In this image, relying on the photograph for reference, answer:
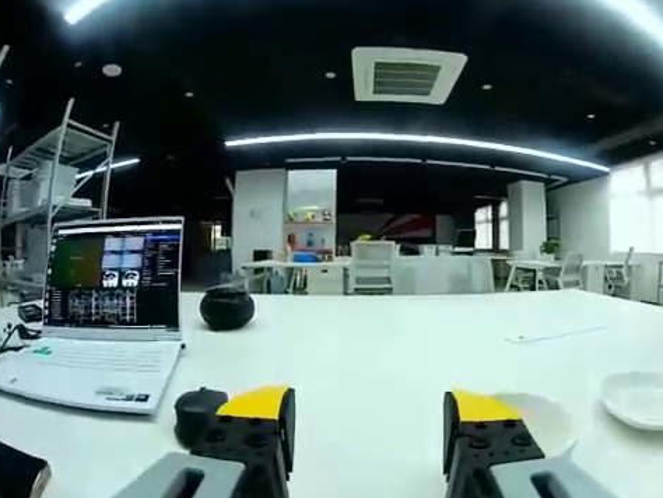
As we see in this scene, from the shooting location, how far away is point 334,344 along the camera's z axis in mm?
554

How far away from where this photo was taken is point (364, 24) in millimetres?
1755

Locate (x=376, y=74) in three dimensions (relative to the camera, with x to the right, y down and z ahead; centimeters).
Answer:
(36.1, -153.1, 225.1)

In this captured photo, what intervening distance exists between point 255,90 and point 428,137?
2387 millimetres

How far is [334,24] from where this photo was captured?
1.773 meters

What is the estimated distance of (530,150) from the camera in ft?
11.759

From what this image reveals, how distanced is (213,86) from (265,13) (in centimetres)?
118.0

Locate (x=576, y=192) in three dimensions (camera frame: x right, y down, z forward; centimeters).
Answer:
(507.9, -125.8, 453.1)

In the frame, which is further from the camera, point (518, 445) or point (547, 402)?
point (547, 402)

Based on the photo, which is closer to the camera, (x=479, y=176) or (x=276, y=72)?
(x=276, y=72)

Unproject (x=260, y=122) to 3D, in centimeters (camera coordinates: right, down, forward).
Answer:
(-93.0, -161.1, 347.2)

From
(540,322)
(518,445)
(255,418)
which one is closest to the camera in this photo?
(518,445)

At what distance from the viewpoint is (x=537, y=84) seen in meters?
2.072

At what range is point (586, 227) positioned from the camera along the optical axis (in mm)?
4289

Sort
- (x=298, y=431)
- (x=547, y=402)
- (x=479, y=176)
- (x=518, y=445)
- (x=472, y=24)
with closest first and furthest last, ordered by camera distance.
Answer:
(x=518, y=445) → (x=547, y=402) → (x=298, y=431) → (x=472, y=24) → (x=479, y=176)

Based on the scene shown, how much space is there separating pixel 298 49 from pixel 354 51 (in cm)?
51.5

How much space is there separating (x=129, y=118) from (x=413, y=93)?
133.35 inches

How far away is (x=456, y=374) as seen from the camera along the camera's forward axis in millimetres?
383

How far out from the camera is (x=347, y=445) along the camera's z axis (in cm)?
23.7

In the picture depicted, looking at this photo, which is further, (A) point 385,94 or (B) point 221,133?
(B) point 221,133

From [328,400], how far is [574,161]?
5.462 m

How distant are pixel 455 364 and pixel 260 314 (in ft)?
1.847

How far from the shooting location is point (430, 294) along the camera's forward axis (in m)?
1.158
